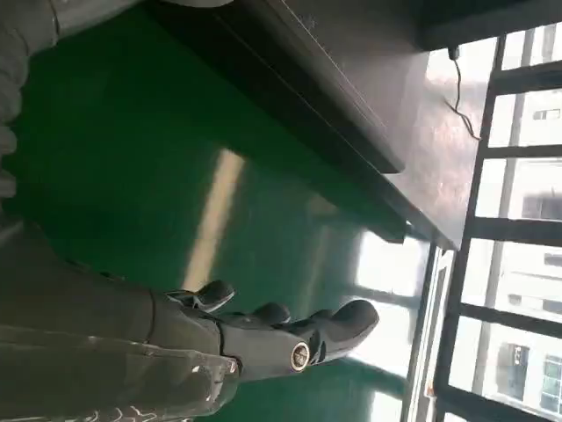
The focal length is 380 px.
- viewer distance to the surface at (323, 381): 519 mm
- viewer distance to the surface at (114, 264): 276 mm
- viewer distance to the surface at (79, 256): 256 mm
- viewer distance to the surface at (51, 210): 240 mm
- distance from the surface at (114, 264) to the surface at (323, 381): 361 mm
